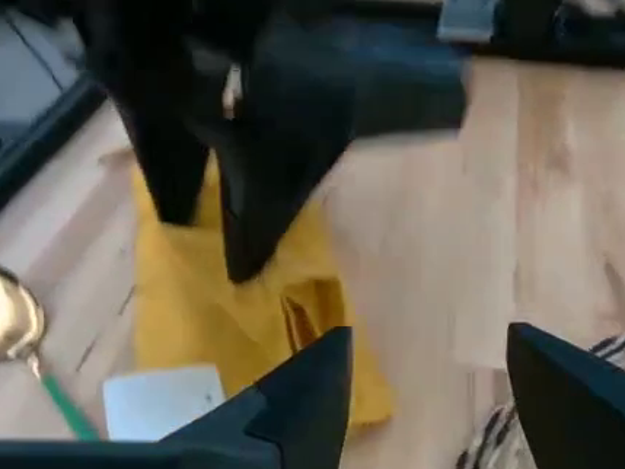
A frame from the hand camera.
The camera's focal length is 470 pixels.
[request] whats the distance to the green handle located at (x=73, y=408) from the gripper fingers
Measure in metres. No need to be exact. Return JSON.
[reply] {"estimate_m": 0.23}
